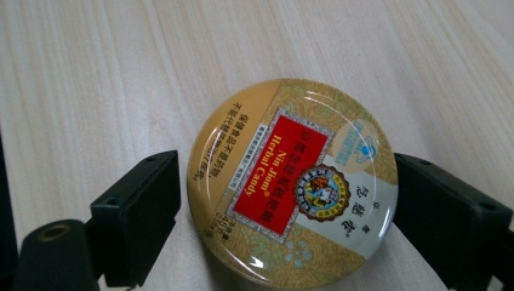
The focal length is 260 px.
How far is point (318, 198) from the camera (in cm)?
8.6
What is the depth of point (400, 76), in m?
0.117
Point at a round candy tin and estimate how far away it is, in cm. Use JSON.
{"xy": [293, 183], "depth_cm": 8.7}
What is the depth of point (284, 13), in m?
0.126
